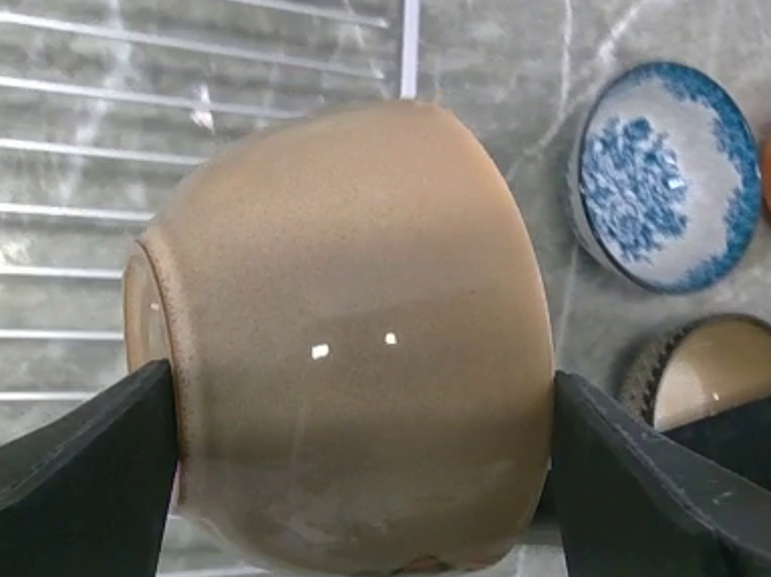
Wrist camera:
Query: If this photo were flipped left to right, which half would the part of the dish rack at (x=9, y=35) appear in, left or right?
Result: right
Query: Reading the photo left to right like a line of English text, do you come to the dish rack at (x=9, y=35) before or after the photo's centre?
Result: before
